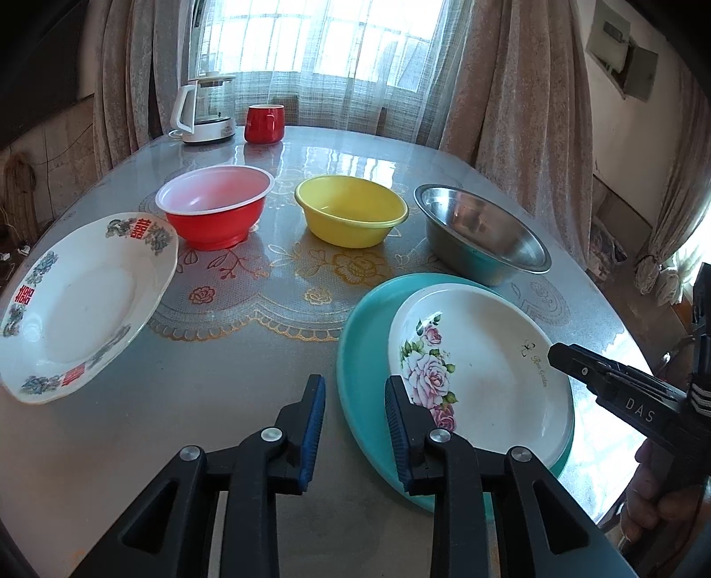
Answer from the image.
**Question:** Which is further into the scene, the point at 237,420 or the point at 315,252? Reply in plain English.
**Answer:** The farther one is the point at 315,252.

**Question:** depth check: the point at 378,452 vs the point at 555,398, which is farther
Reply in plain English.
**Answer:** The point at 555,398 is the farther one.

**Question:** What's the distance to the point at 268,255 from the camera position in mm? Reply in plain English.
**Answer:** Roughly 235 millimetres from the viewpoint.

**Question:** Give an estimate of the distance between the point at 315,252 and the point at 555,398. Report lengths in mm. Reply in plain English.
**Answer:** Approximately 241 millimetres.

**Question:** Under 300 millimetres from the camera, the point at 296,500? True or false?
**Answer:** True.

